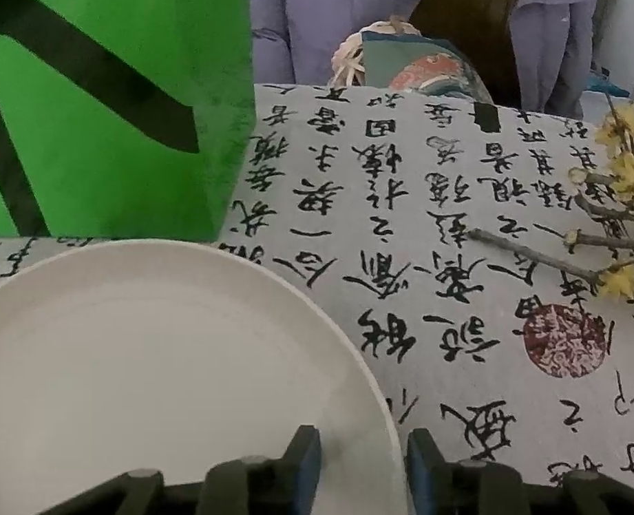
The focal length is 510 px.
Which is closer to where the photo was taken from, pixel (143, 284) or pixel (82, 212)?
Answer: Pixel (143, 284)
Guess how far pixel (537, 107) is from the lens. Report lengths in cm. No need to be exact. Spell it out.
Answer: Eighty-two centimetres
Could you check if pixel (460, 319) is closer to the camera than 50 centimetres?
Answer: Yes
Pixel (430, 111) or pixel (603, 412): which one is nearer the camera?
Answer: Pixel (603, 412)
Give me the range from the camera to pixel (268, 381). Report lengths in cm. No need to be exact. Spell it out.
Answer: Eighteen centimetres
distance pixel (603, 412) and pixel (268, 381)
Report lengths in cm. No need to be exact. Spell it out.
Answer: Fourteen centimetres
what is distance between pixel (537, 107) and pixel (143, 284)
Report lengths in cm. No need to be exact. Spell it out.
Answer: Eighty-two centimetres
